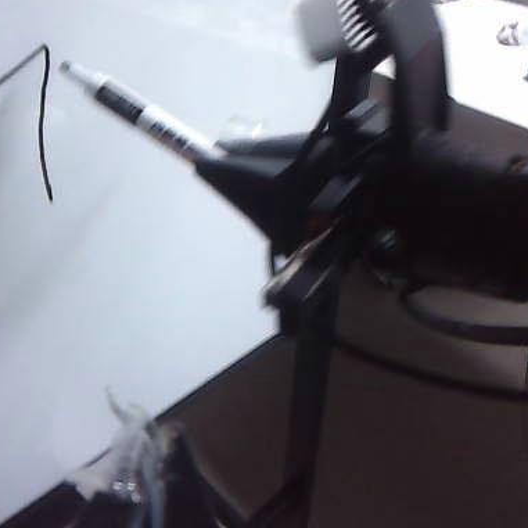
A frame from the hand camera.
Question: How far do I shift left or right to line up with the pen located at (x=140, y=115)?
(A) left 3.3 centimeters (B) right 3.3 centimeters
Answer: A

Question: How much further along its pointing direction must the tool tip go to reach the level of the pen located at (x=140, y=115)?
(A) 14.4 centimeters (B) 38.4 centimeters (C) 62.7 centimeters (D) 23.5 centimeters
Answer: D

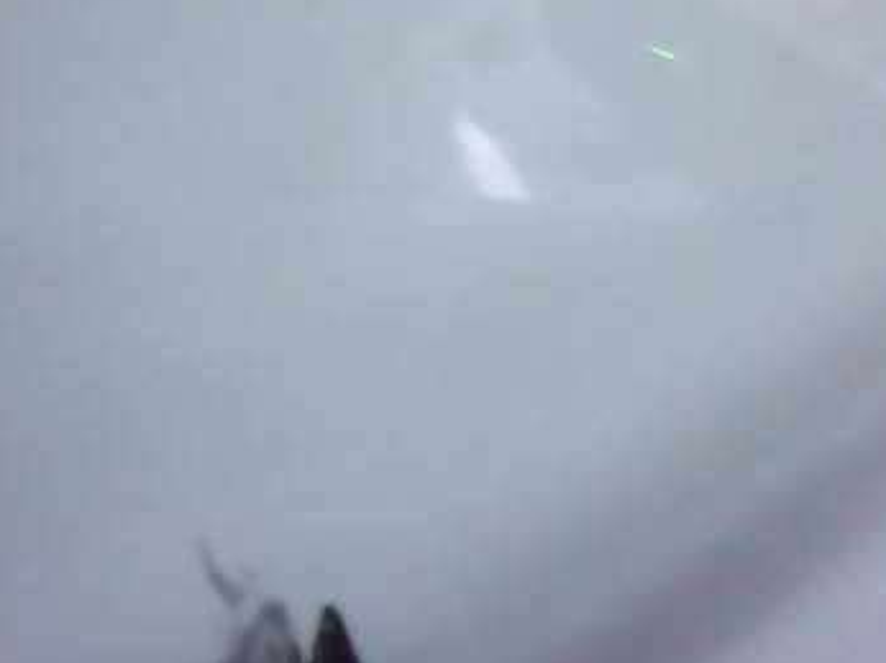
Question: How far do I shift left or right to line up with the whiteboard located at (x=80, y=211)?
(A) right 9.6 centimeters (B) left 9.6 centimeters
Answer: B

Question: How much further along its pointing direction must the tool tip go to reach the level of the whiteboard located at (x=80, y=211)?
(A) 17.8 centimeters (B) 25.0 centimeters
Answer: B

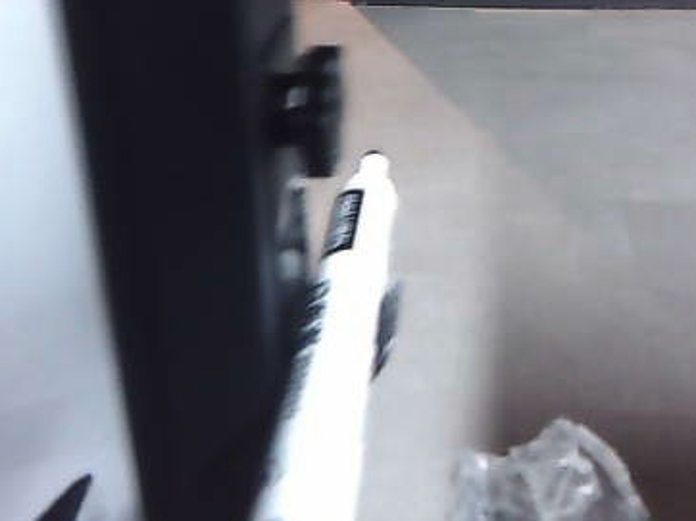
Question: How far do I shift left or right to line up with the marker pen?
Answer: right 0.3 centimeters

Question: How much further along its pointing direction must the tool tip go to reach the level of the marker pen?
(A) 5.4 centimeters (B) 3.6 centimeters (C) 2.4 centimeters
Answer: A

